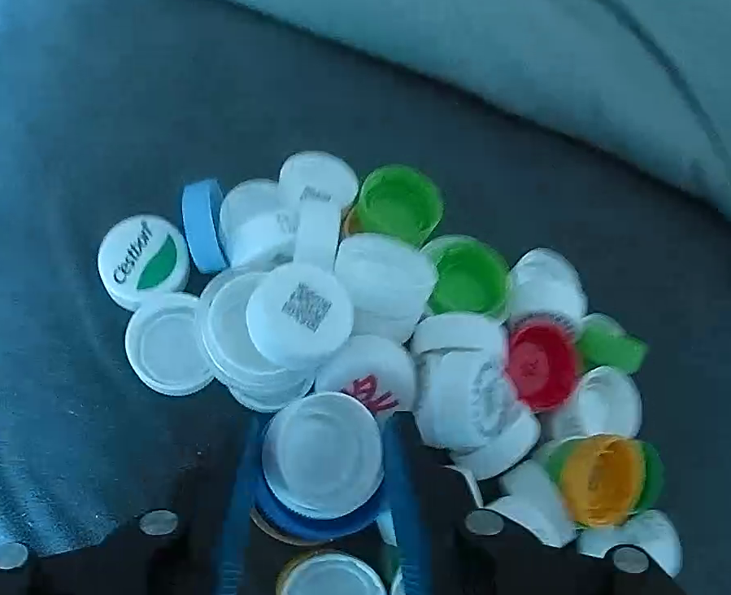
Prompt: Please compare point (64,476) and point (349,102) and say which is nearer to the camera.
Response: Point (64,476).

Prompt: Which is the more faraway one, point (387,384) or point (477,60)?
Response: Point (477,60).

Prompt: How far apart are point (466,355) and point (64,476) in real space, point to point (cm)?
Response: About 13 centimetres.

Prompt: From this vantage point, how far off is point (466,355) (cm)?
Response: About 15 centimetres.

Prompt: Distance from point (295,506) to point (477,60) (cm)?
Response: About 20 centimetres.

